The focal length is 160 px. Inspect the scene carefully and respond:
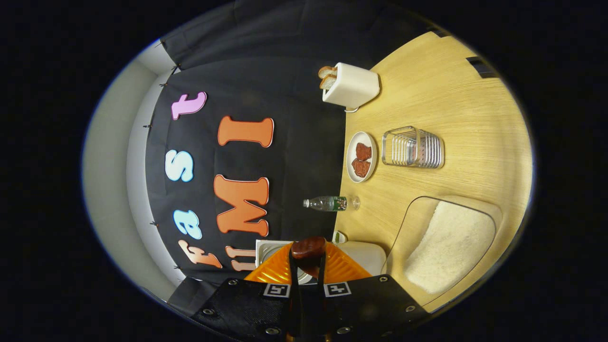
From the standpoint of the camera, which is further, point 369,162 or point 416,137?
point 369,162

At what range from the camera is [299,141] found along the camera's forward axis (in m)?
0.721

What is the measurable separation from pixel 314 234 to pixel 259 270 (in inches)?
30.68

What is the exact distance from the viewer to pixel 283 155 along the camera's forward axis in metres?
0.719

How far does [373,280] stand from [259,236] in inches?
31.73

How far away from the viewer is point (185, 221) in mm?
674

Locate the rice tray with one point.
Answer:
(448, 246)

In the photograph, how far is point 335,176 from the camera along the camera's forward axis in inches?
30.03

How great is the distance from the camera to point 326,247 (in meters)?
0.113

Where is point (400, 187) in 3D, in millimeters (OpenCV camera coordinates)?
(256, 40, 351)

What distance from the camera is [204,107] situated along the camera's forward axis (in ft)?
2.086

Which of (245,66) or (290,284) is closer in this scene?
(290,284)

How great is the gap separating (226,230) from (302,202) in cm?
46.3

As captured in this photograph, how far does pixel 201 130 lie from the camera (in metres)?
0.647

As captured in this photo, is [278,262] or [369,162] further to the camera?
[369,162]

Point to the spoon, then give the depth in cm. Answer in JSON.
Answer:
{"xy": [308, 249], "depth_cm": 10.3}

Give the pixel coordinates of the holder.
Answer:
[413,147]

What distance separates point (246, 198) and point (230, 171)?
0.567 feet

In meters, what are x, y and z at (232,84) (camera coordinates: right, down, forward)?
(-0.399, -0.564, 0.633)

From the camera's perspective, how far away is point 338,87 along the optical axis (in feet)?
1.275
